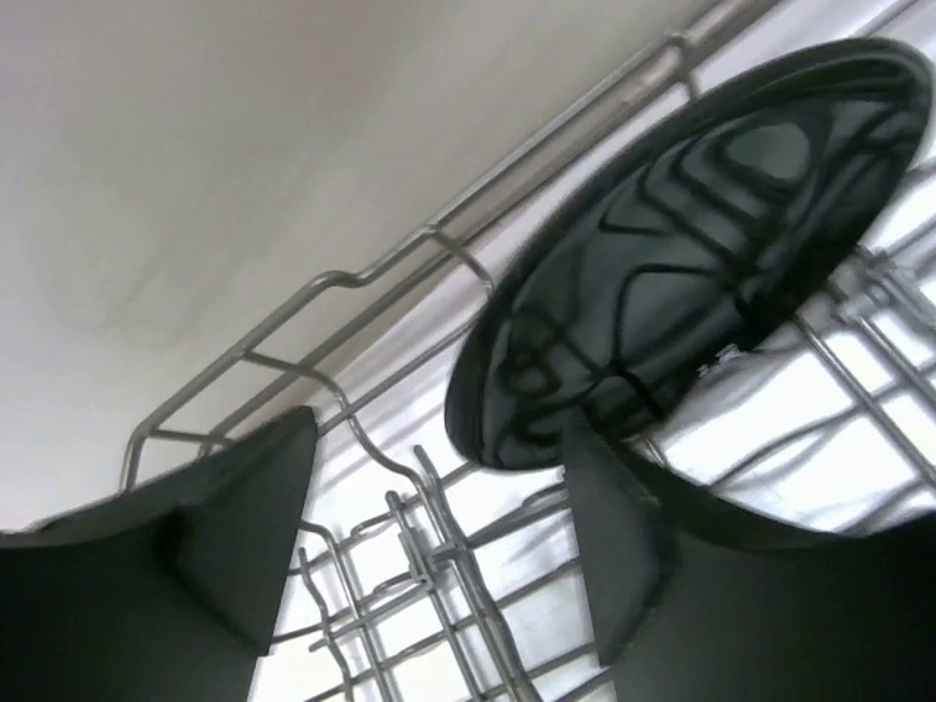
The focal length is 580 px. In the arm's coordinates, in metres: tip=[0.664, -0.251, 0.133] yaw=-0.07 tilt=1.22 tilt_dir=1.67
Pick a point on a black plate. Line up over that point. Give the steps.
Black plate: pixel (691, 247)
Where the gripper would land: (448, 425)
Offset right in the picture ≈ 0.066 m
Offset up in the picture ≈ 0.039 m
Picture right, in the arm's axes = (cos(yaw), sin(yaw)) = (cos(-0.07), sin(-0.07)) = (0.998, -0.070)
Picture up, in the arm's axes = (-sin(yaw), cos(yaw)) = (0.070, 0.998)
Move = offset right · picture right + offset up · picture up = 0.066 · (0.998, -0.070) + 0.039 · (0.070, 0.998) = (0.069, 0.034) m
New position = tip + move = (0.664, -0.251) + (0.069, 0.034) = (0.733, -0.217) m
Distance to move = √(0.069² + 0.034²) = 0.077 m
Lined up before the move (within 0.02 m)? 0.077 ≥ 0.02, so no
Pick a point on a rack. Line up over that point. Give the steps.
Rack: pixel (875, 299)
Where the gripper would land: (448, 425)
Offset right in the picture ≈ 0.120 m
Offset up in the picture ≈ 0.050 m
Picture right, in the arm's axes = (cos(yaw), sin(yaw)) = (cos(-0.07), sin(-0.07)) = (0.998, -0.070)
Picture up, in the arm's axes = (-sin(yaw), cos(yaw)) = (0.070, 0.998)
Move = offset right · picture right + offset up · picture up = 0.120 · (0.998, -0.070) + 0.050 · (0.070, 0.998) = (0.123, 0.041) m
New position = tip + move = (0.664, -0.251) + (0.123, 0.041) = (0.787, -0.210) m
Distance to move = √(0.123² + 0.041²) = 0.130 m
Lined up before the move (within 0.02 m)? 0.130 ≥ 0.02, so no
